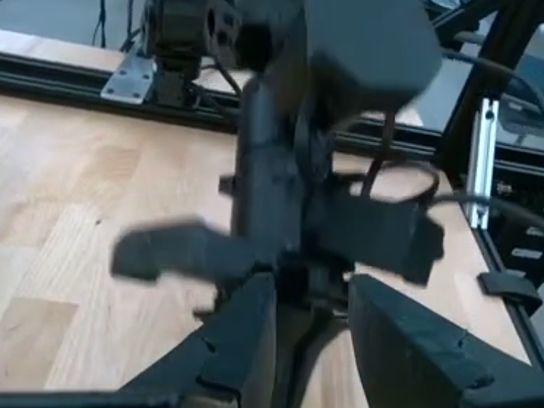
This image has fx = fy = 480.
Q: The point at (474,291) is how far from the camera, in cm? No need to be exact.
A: About 45 cm
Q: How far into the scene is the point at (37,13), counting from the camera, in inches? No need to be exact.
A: About 107 in
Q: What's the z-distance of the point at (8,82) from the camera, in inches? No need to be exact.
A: About 22 in
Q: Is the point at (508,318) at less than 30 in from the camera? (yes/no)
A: Yes
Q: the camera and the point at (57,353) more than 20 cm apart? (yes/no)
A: Yes
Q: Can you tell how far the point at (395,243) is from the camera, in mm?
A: About 213 mm
